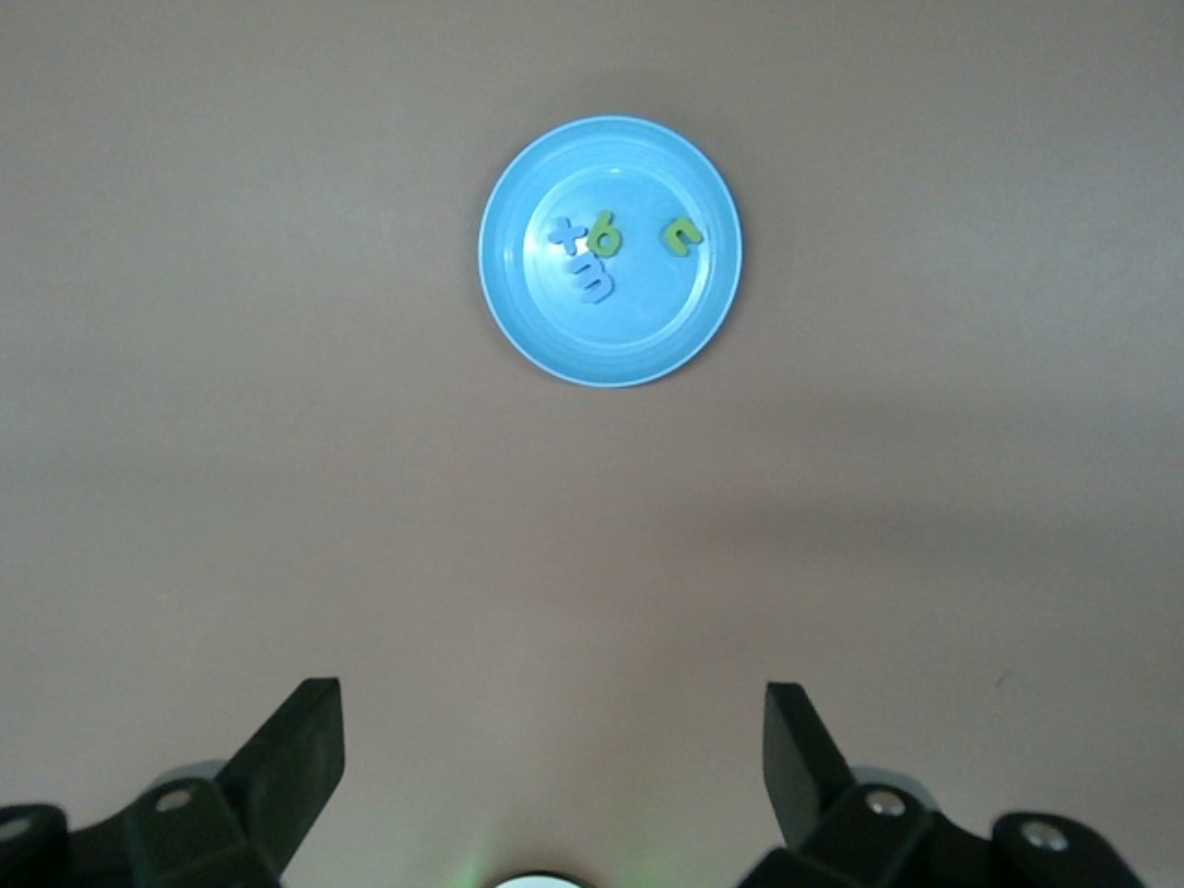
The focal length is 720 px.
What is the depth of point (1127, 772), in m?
0.619
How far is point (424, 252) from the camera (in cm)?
57.1
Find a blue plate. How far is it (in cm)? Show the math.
Location: (611, 226)
Edge pixels: (610, 117), (610, 385)
Size in the image = 385 − 117 = 268 px
True size ≈ 19.8 cm
Depth = focal length × true size ÷ size in the image = 720 × 19.8 ÷ 268 = 53.2 cm
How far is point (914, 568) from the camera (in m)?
0.597
